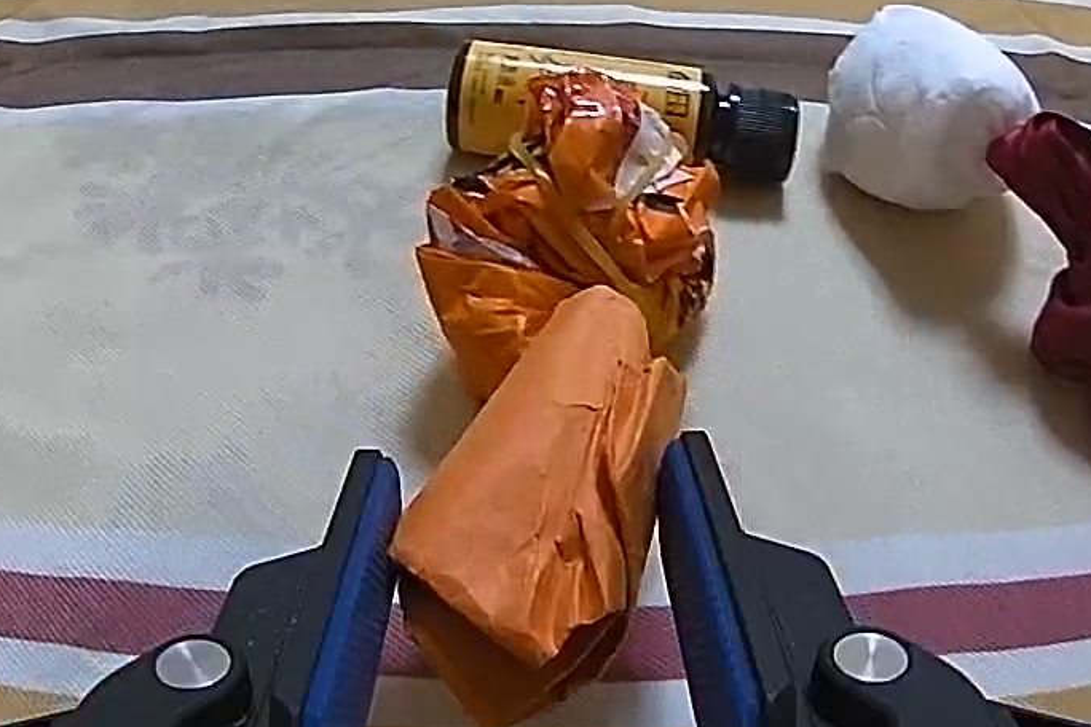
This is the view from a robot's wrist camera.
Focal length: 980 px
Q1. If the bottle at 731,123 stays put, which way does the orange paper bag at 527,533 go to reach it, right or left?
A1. right

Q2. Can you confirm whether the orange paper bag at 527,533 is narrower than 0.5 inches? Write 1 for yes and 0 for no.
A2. 0

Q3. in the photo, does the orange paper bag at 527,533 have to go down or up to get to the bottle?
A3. up

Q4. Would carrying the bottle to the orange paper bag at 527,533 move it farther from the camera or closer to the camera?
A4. closer

